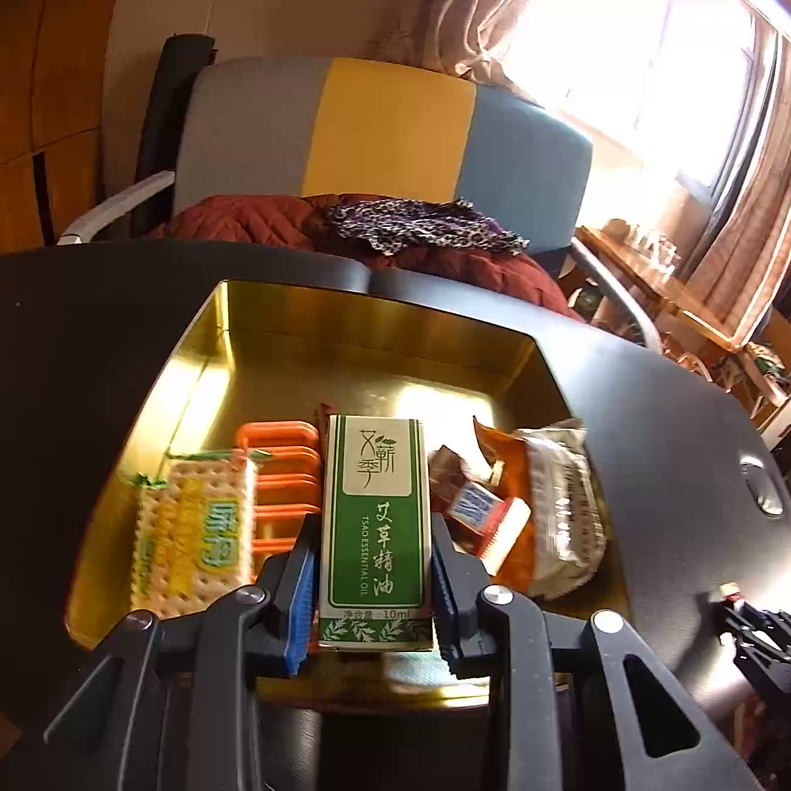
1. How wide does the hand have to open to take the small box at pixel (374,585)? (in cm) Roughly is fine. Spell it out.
three centimetres
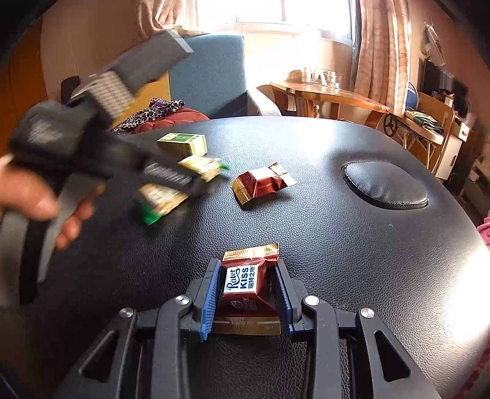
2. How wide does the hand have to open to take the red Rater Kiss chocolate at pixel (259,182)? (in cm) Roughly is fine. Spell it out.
three centimetres
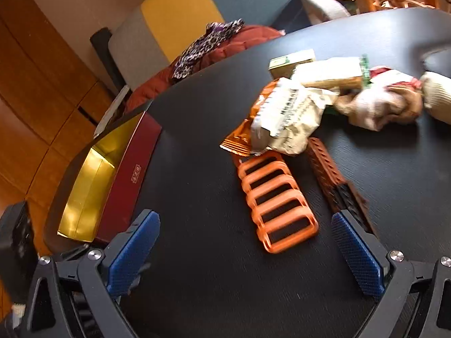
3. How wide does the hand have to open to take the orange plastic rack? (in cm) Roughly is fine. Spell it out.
five centimetres
